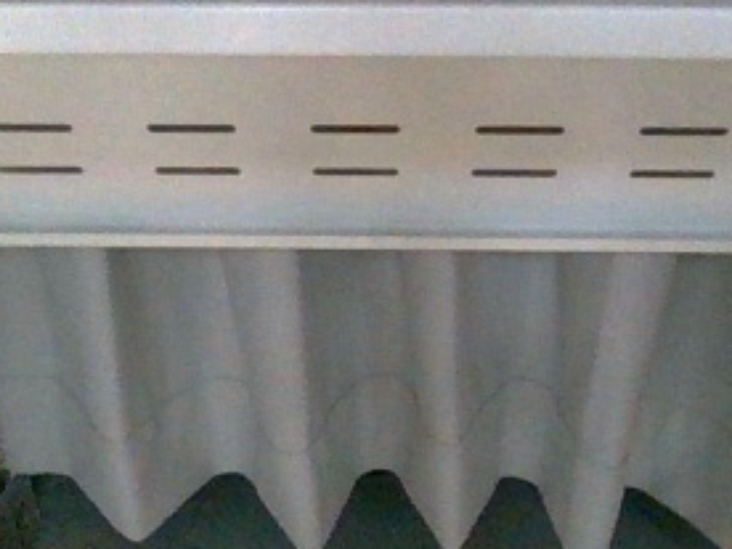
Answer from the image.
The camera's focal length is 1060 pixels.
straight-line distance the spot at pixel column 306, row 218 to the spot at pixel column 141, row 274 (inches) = 7
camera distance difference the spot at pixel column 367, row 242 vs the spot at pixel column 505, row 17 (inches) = 9
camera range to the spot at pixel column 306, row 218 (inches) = 23
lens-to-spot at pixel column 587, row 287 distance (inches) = 26
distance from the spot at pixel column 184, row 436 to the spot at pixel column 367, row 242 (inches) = 11
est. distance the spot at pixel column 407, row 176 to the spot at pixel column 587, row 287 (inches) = 6
